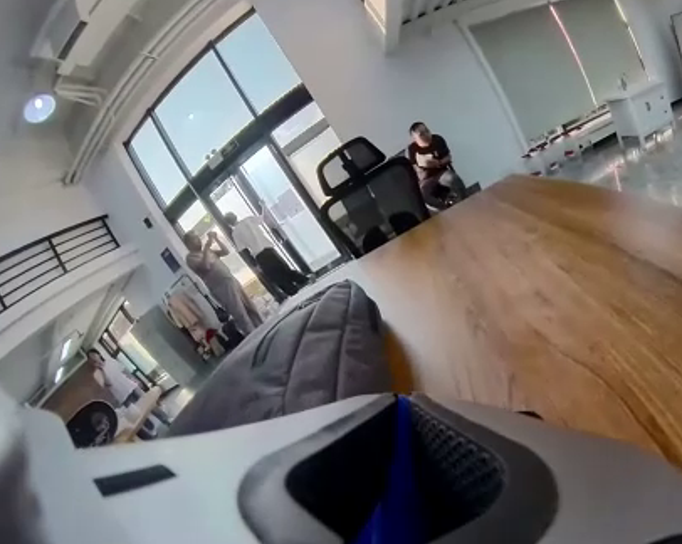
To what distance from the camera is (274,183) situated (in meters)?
4.227

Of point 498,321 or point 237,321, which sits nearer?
point 498,321

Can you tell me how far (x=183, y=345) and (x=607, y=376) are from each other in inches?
251.84

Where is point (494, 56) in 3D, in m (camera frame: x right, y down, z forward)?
(1.956, -3.056, 2.445)

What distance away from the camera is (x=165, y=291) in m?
5.076

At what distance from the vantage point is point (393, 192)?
119.1 cm

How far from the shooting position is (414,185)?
1158 mm

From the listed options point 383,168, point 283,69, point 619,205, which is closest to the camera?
point 619,205

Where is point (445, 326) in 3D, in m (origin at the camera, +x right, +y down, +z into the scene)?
(0.146, 0.079, 0.334)

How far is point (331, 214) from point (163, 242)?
4.800m

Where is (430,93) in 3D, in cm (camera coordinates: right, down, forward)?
(111.2, -245.4, 287.1)

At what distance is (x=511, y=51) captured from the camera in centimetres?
233.7

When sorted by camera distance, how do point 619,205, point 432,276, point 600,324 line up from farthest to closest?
point 432,276 > point 619,205 > point 600,324

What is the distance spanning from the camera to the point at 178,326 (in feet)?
16.436

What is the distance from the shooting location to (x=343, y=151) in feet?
3.978

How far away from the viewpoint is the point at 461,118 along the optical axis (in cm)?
290.6

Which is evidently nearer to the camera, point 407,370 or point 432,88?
point 407,370

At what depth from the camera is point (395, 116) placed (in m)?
3.116

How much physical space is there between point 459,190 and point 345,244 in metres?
1.971

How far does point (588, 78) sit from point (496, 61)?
1586 millimetres

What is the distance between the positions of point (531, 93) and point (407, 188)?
3.428 m

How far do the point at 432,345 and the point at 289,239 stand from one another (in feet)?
14.487

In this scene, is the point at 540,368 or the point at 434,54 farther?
the point at 434,54
